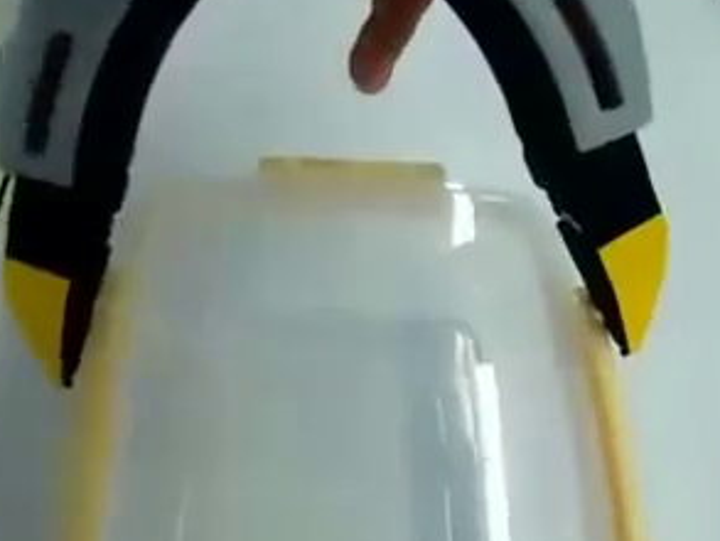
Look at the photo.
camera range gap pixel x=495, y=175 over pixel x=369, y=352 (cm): 8.2
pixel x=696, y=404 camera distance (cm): 22.0
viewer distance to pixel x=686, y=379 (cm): 22.8
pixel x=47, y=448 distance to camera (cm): 17.8
